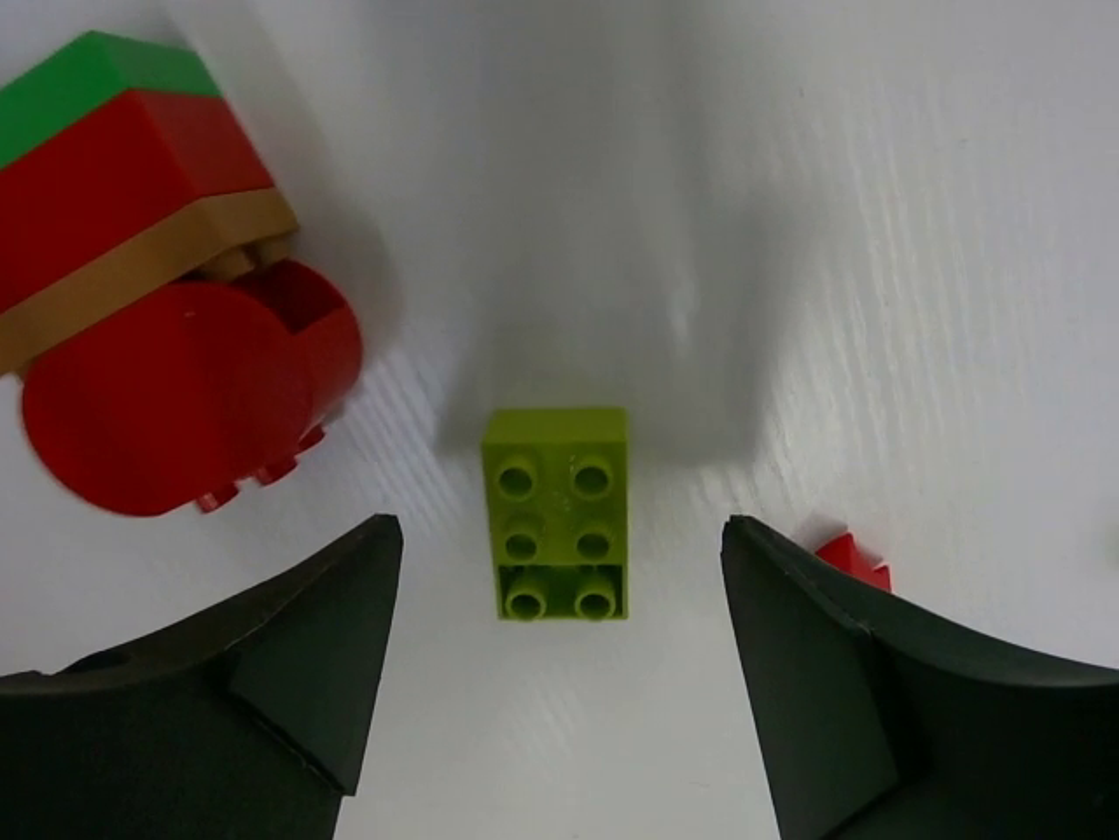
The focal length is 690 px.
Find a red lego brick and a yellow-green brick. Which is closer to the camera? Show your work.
Red lego brick: pixel (149, 153), depth ~ 11.7 cm
Yellow-green brick: pixel (553, 462), depth ~ 14.9 cm
Depths: 11.7 < 14.9
Answer: red lego brick
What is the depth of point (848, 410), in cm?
16.1
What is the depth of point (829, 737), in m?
0.090
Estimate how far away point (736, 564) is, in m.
0.137
